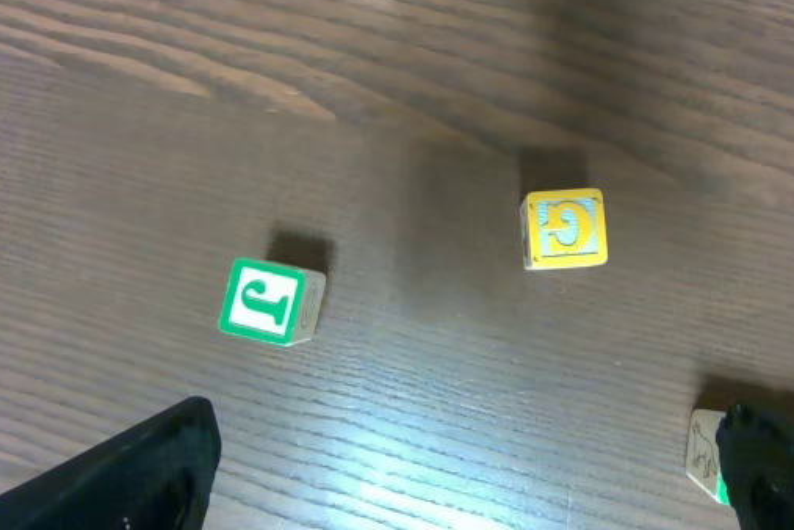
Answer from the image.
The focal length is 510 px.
Query: If only the left half of the picture were kept, would the green-faced block at column 270, row 311 be cropped out?
Result: no
Query: With the gripper at the image centre, which of its sides is less likely to bump the yellow-faced cube at column 563, row 218, left or right?
Result: left
Query: If the image is given a quarter turn clockwise, would the yellow-faced cube at column 563, row 218 end up above or below the green-faced block at column 270, row 311?
Result: below
Query: If the image is covered over from the bottom upward, is the green-faced block at column 270, row 311 hidden before the yellow-faced cube at column 563, row 218?
Result: yes
